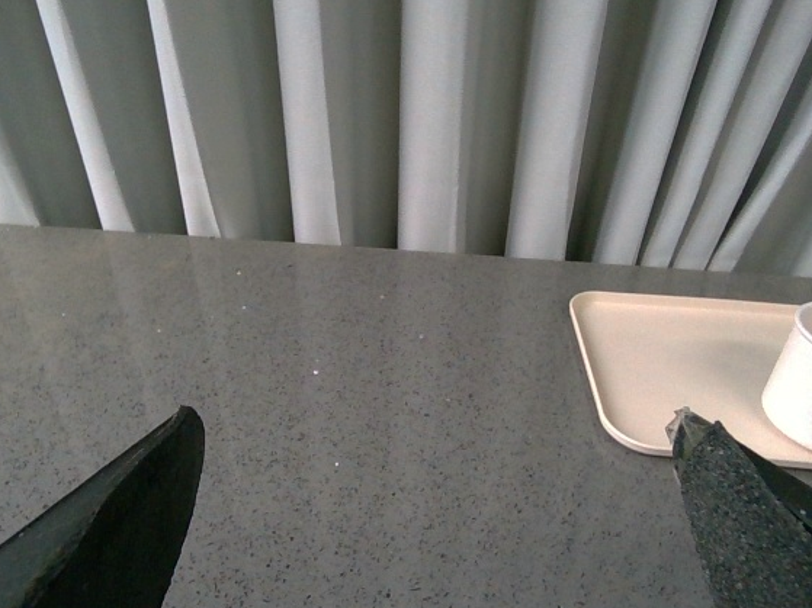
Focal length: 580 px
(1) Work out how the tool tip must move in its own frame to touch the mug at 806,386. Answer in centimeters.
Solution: Move the gripper 28.4 cm right, 17.5 cm down and 23.7 cm forward.
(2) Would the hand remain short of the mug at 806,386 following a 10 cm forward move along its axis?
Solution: yes
